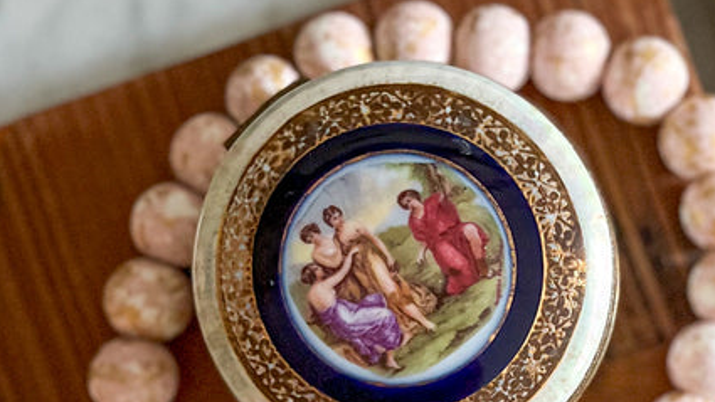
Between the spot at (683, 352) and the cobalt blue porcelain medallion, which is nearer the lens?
Going with the cobalt blue porcelain medallion.
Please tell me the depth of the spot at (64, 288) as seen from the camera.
I'd say 40.2 centimetres.
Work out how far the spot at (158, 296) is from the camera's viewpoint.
I'd estimate 39.2 centimetres.
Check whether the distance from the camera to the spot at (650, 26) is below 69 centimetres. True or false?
true
